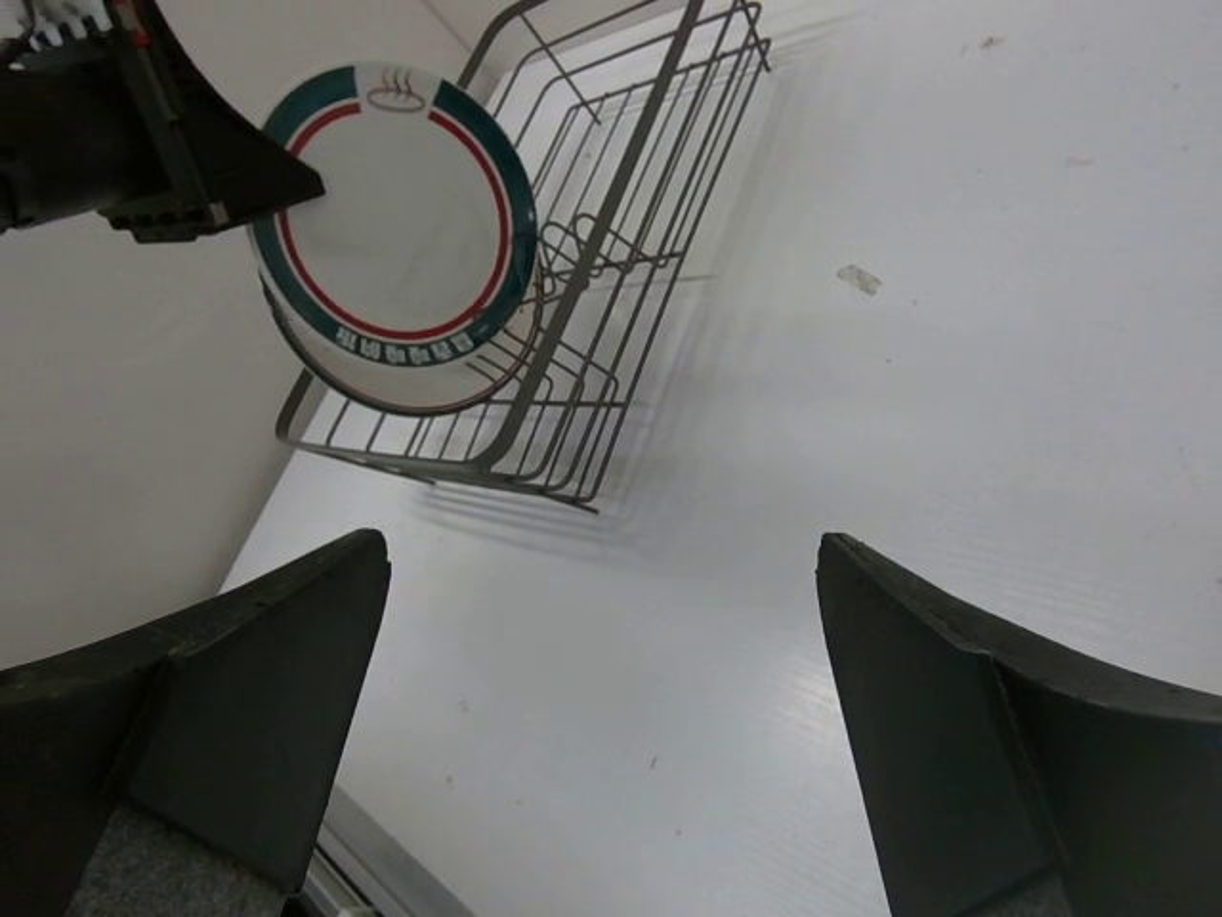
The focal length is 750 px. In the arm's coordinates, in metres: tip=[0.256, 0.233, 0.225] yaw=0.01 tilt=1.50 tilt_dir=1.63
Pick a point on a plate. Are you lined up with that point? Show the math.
Plate: at (413, 253)
Spot straight below the gripper: (940, 753)
Gap right in the picture ≈ -0.203 m
Gap up in the picture ≈ 0.289 m
Picture right, in the arm's axes = (cos(yaw), sin(yaw)) = (cos(0.01), sin(0.01)) = (1.000, 0.010)
Picture up, in the arm's axes = (-sin(yaw), cos(yaw)) = (-0.010, 1.000)
Move = gap right * picture right + gap up * picture up = -0.203 * (1.000, 0.010) + 0.289 * (-0.010, 1.000) = (-0.206, 0.287) m
Goal = tip + move = (0.256, 0.233) + (-0.206, 0.287) = (0.050, 0.520) m
Length of the move = sqrt((-0.206)^2 + 0.287^2) = 0.353 m
Lined up (within 0.02 m)? 0.353 >= 0.02, so no
